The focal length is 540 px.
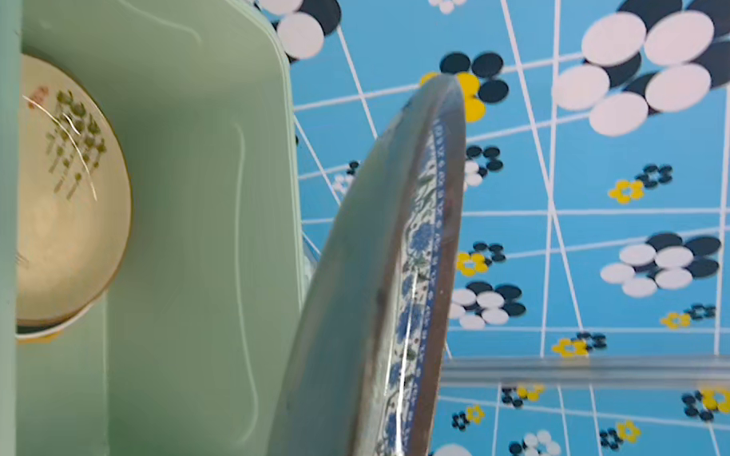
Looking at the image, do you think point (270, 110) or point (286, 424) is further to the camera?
point (270, 110)

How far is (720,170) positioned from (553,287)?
27.2 centimetres

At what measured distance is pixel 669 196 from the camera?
0.75 metres

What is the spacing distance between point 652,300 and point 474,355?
0.30 meters

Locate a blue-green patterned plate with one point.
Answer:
(359, 408)

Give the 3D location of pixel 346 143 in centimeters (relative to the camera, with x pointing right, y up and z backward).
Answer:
(-3.1, 10.7, -72.8)

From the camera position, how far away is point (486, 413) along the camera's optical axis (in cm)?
105.5

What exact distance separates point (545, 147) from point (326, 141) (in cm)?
26.7

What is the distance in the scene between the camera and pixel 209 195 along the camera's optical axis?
427 mm

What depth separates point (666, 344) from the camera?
981mm

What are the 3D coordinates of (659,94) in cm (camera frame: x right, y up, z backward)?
(30.0, 13.2, -64.7)

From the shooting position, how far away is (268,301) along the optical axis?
1.330 ft

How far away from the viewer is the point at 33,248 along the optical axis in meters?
0.35

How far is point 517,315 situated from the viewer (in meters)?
0.97

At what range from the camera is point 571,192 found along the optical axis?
2.494ft

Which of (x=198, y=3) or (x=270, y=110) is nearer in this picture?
(x=198, y=3)

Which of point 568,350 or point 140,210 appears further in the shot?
point 568,350

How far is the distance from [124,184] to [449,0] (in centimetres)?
37.5
